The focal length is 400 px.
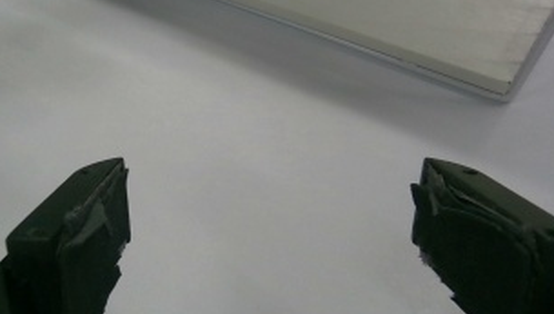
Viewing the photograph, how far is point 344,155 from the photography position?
0.760 ft

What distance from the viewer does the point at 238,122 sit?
0.828 ft

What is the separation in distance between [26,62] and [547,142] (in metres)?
0.368

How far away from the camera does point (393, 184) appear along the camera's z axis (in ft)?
0.719

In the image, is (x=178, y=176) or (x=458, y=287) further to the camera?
(x=178, y=176)

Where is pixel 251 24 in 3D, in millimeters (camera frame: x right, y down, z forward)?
(-20, -101, 301)

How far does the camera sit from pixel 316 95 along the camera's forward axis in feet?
0.846

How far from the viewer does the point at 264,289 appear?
0.640 feet

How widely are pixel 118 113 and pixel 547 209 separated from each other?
0.841 ft

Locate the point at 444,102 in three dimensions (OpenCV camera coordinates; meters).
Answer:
(0.098, -0.032, 0.244)

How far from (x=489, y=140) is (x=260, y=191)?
0.421ft

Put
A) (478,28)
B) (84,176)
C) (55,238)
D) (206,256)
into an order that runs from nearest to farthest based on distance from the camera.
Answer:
(55,238)
(84,176)
(206,256)
(478,28)

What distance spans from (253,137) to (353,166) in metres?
0.063

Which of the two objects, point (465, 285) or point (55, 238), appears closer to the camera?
point (55, 238)

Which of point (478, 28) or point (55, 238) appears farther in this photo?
point (478, 28)

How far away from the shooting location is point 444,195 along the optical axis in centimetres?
8.8

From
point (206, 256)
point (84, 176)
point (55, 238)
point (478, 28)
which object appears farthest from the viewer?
point (478, 28)

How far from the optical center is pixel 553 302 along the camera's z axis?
7.1cm

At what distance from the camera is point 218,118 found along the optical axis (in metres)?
0.256

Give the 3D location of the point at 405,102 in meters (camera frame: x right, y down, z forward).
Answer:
(0.077, -0.033, 0.247)

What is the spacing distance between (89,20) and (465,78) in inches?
11.60

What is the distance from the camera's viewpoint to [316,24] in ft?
0.908

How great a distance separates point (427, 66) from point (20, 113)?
285mm
